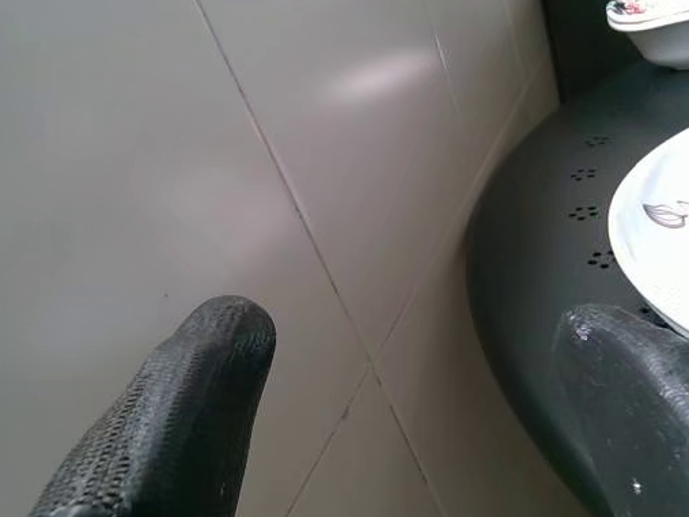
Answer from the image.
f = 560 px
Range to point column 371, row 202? 27.9 cm
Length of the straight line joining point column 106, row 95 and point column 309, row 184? 9.4 cm
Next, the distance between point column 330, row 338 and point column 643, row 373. 17.9 cm
